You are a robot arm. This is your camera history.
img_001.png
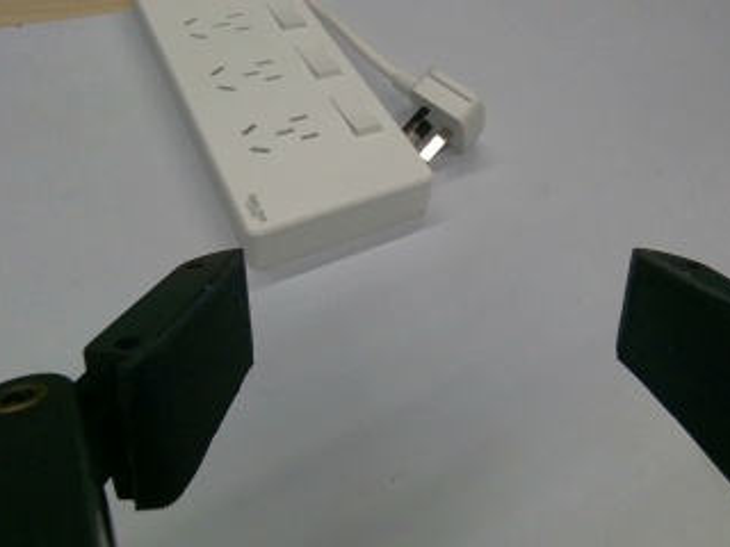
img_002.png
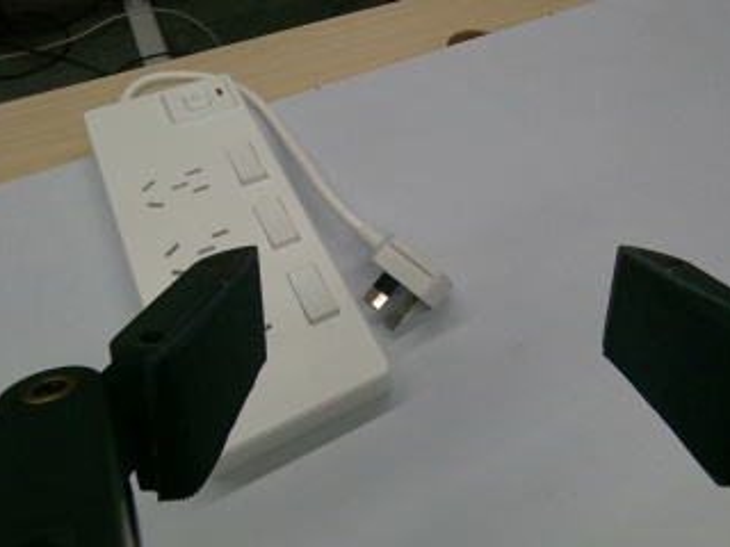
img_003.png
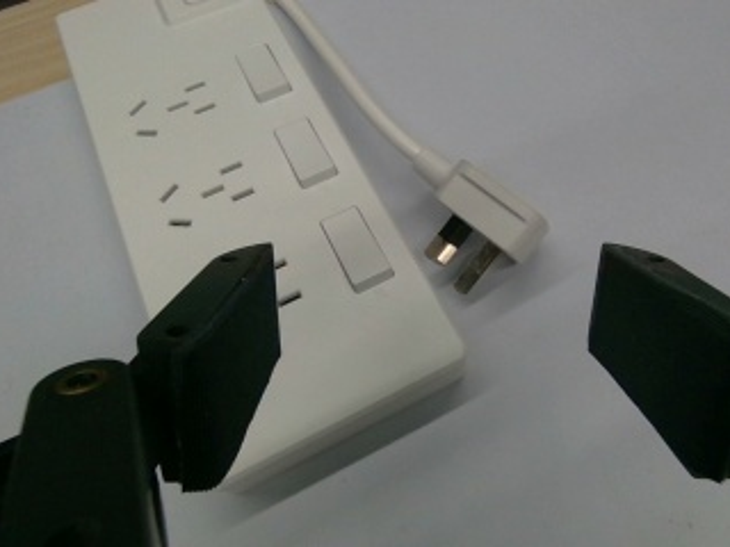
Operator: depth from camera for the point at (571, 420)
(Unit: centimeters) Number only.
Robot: 15.9
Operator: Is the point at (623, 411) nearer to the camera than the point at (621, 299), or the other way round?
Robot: point at (621, 299)
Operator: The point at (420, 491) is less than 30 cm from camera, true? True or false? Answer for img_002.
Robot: True
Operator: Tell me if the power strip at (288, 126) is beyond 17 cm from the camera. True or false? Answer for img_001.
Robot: True
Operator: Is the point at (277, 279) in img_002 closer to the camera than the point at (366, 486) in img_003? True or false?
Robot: False
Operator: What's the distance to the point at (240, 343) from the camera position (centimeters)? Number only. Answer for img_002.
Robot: 9.1
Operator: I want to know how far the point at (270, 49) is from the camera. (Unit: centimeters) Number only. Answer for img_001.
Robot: 26.0
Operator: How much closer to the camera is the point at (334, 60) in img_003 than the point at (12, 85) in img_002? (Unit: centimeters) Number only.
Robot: 100.6
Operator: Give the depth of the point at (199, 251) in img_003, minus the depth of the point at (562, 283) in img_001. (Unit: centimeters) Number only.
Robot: -5.0
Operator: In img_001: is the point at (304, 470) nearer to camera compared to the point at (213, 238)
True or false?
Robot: True
